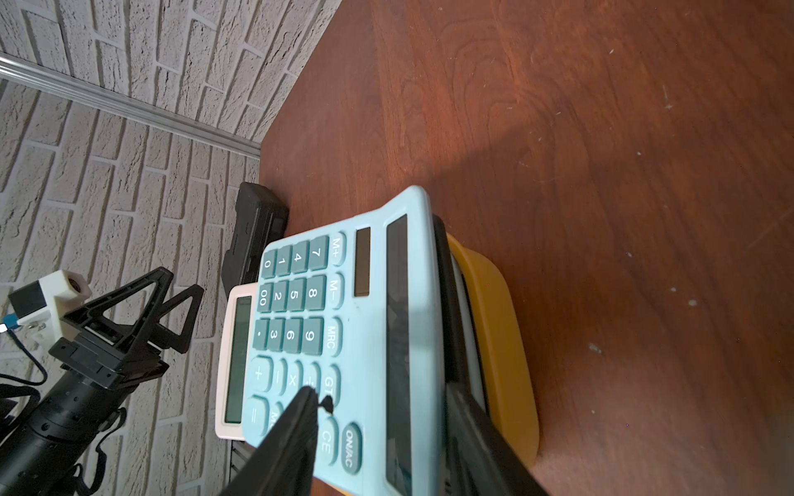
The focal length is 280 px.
Give the horizontal offset in the image from the fingertips to the keys at (312,376).
(A) left by 3 centimeters
(B) right by 3 centimeters
A
Forward gap along the approach axis between gripper tips and the keys at (312,376)?
(A) 4 centimeters
(B) 3 centimeters
B
